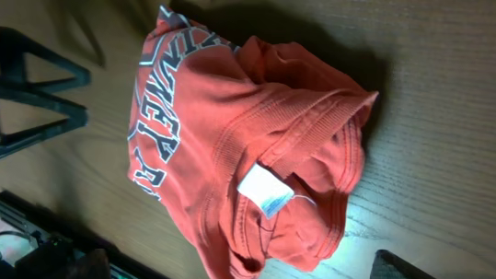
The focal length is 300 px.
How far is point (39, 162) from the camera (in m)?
0.47
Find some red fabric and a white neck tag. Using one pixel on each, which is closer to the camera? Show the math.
Red fabric: at (263, 107), depth ≈ 18.5 cm
White neck tag: at (261, 187), depth ≈ 21.2 cm
Compare the depths: 18.5 < 21.2
Closer to the camera: red fabric
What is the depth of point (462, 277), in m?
0.24
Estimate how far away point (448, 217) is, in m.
0.23
